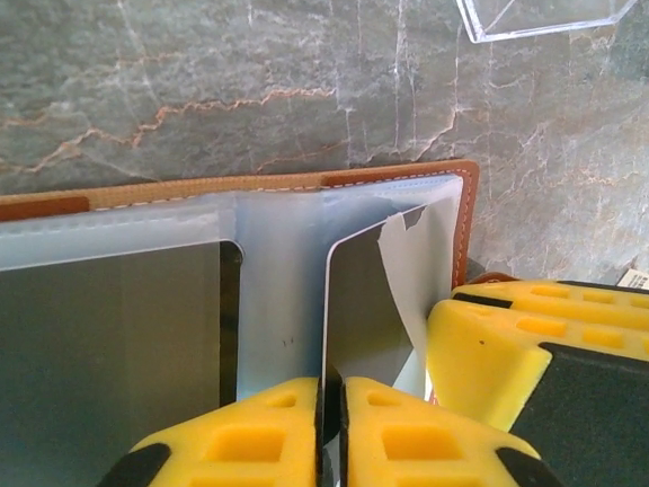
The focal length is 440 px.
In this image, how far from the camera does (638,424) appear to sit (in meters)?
0.081

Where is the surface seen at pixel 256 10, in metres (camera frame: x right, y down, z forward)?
(-0.012, -0.040, 0.076)

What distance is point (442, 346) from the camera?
11.6cm

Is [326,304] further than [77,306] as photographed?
Yes

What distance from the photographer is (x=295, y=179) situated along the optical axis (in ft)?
0.299

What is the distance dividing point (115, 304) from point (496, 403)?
7.8 cm

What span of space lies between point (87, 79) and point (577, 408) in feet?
0.338

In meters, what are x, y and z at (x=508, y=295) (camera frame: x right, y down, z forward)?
(0.052, 0.015, 0.126)

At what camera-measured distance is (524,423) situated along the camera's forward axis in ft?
0.298

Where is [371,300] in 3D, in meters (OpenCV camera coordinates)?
(0.011, 0.013, 0.105)

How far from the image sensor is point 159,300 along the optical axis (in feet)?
0.252

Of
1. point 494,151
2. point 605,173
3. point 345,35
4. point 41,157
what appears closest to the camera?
point 41,157

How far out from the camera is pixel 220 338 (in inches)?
3.40

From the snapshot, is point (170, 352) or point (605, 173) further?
point (605, 173)

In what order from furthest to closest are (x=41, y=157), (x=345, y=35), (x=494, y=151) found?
(x=494, y=151) > (x=345, y=35) > (x=41, y=157)

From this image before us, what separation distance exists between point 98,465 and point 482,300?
0.327ft

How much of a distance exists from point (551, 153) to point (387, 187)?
0.279ft

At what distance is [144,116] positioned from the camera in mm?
70

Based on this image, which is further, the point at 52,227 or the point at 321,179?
the point at 321,179

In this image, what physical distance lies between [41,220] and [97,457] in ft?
0.141

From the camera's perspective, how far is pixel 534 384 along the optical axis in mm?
89

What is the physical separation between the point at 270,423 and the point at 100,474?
3.5cm

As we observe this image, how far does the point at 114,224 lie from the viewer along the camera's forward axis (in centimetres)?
7.0
